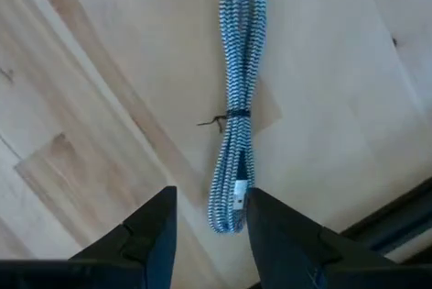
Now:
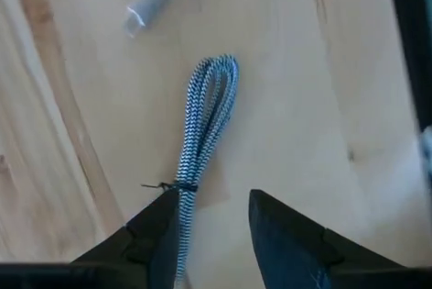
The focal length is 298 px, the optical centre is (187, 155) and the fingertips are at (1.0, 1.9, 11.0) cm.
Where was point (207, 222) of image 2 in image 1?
[267, 143]
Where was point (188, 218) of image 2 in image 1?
[248, 143]
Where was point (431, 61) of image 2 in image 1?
out of view
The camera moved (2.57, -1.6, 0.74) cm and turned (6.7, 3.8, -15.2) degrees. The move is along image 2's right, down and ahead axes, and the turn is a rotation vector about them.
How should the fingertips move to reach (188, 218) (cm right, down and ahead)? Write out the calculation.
Match in image 1: (248, 143)
Lens distortion: small
Corrected for the turn = (248, 143) rotated by (-6.7, -3.8, 15.2) degrees = (225, 191)
Shift in x = 225 - 188 = 37 px
Pixels from centre = 225 - 187 = 38 px
Depth = (focal length × move right - pixels from centre × move ahead) / shift = (298 × 2.57 - 38 × 0.74) / 37 = (765.86 - 28.12) / 37 = 737.74 / 37 = 19.9 cm
Right of the camera = (x - centre x) × depth / focal length = (188 - 187) × 19.9 / 298 = 0.1 cm
Down from the camera = (y - centre y) × depth / focal length = (218 - 155) × 19.9 / 298 = 4.2 cm
From the fingertips = (right, down, depth) - fingertips = (0.1, 4.2, 19.9) - (1.0, 1.9, 11.0) = (-0.9, 2.3, 8.9) cm
Between the fingers? no
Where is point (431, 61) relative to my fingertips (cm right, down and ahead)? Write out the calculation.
Match in image 1: out of view, so can't triangulate
Depth by eye ≈ 21.3 cm
Right of the camera ≈ 17.8 cm
Down from the camera ≈ -6.8 cm
From the fingertips = (right, down, depth) - fingertips = (17.8, -6.8, 21.3) - (1.0, 1.9, 11.0) = (16.8, -8.7, 10.3) cm
Between the fingers? no
